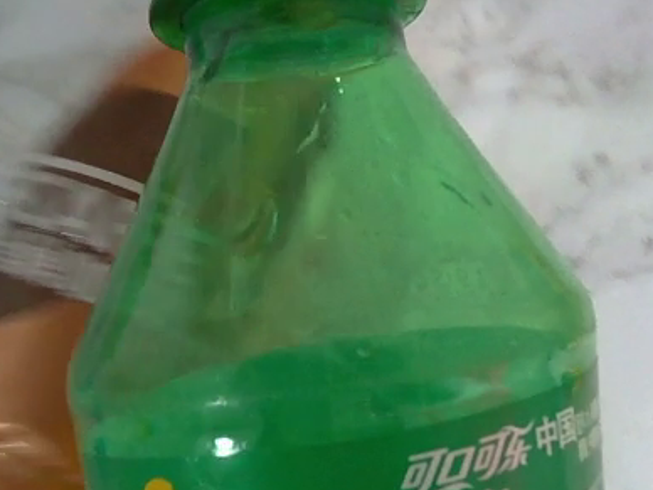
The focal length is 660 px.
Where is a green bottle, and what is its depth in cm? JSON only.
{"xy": [339, 431], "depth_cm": 5.5}
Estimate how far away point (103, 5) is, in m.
0.16
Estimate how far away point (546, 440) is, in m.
0.06
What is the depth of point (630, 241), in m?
0.15
